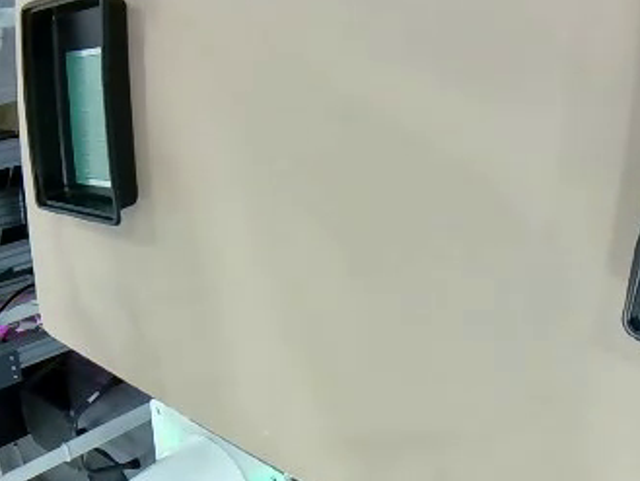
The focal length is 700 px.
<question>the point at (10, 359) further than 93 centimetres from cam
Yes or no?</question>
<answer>yes</answer>
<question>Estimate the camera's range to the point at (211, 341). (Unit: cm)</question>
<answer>It's about 53.4 centimetres away.</answer>
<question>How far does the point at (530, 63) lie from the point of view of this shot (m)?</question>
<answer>It's roughly 0.323 metres from the lens.</answer>
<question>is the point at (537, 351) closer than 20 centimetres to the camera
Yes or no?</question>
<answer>no</answer>
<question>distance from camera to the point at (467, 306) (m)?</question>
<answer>That's 0.377 metres.</answer>
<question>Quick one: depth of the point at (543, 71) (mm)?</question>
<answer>320 millimetres from the camera.</answer>
